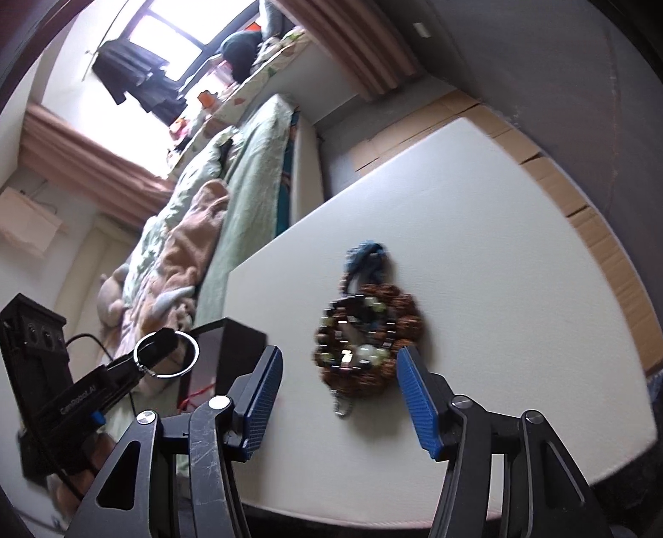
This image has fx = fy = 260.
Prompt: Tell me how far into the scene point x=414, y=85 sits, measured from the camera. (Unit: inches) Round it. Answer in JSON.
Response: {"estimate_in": 49}

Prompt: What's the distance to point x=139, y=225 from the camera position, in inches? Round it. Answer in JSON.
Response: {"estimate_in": 76}

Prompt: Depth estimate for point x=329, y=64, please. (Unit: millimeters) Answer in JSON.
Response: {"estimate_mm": 1244}

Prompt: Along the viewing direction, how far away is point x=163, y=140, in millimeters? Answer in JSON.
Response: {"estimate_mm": 1935}

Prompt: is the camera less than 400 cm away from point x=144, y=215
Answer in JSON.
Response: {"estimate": true}

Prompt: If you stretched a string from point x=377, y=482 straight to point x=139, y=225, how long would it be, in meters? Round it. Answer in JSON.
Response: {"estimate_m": 2.60}

